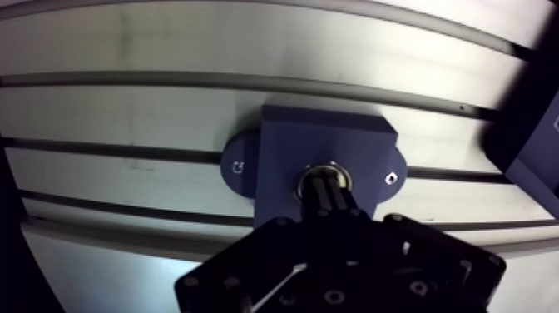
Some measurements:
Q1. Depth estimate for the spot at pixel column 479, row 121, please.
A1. approx. 18.4 cm

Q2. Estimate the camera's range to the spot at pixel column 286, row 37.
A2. approx. 16.2 cm

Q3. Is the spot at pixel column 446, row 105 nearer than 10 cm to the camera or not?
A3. no

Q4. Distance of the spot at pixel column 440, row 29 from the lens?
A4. approx. 16.2 cm

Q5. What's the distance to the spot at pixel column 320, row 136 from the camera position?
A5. approx. 16.5 cm

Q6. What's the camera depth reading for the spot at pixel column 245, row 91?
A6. approx. 17.7 cm

